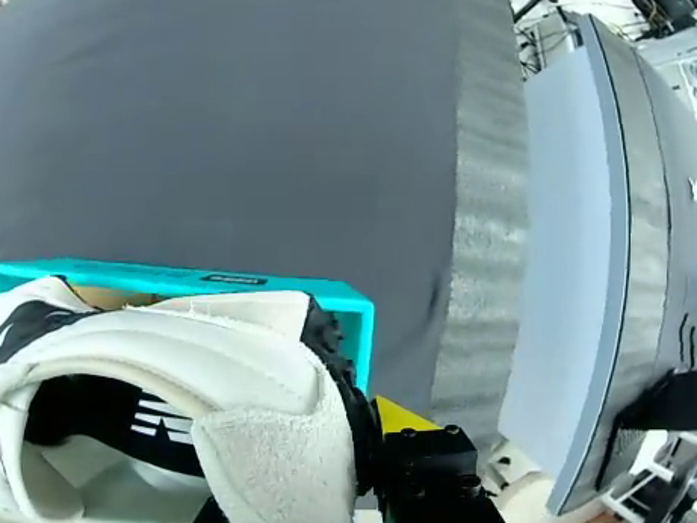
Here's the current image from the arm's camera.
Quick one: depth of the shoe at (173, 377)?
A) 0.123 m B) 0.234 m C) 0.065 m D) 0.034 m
C
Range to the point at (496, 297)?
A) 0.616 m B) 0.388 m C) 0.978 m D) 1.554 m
B
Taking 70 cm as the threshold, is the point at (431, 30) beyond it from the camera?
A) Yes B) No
B
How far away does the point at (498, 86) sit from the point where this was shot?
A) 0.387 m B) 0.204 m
A
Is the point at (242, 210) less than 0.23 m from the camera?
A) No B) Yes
A
